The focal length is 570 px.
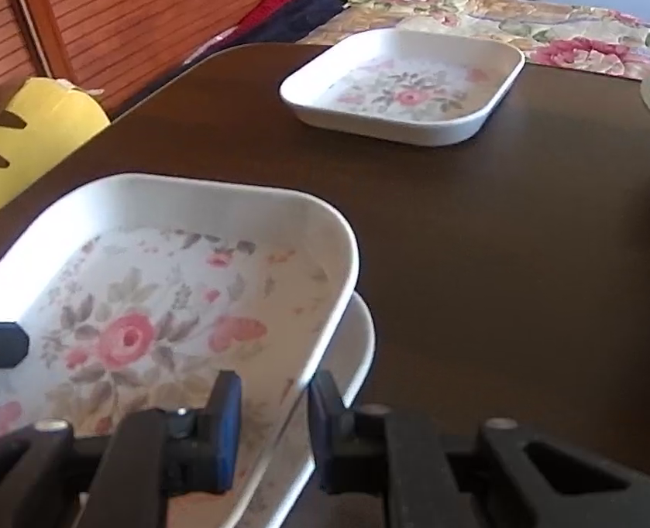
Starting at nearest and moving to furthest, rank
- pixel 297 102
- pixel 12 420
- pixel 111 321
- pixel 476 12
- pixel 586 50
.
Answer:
pixel 12 420, pixel 111 321, pixel 297 102, pixel 586 50, pixel 476 12

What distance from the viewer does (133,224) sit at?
0.723ft

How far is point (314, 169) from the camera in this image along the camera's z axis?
33.9 cm

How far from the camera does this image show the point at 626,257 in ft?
0.802

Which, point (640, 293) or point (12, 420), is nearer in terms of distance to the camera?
point (12, 420)

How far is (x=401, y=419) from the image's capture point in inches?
3.77

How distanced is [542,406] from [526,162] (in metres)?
0.164

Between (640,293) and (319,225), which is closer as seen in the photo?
(319,225)

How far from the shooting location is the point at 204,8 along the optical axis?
108.4cm

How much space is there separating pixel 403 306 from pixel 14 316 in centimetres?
15.9

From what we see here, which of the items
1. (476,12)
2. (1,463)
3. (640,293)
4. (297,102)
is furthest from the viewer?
(476,12)

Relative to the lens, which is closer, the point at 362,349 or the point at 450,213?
the point at 362,349

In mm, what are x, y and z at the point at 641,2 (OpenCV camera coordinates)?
(1147, -909, 1664)

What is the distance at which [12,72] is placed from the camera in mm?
804

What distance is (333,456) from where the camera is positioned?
0.096m

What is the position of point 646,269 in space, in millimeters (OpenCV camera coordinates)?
(149, 3, 236)

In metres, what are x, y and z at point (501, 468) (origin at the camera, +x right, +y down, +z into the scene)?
(0.026, 0.030, 0.078)

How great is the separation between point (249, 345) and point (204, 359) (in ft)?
0.047

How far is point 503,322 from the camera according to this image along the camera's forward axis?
229 millimetres

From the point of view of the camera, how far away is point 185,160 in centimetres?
37.4

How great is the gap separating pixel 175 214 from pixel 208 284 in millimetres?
36

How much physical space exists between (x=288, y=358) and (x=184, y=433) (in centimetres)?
7.1

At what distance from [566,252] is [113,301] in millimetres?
199
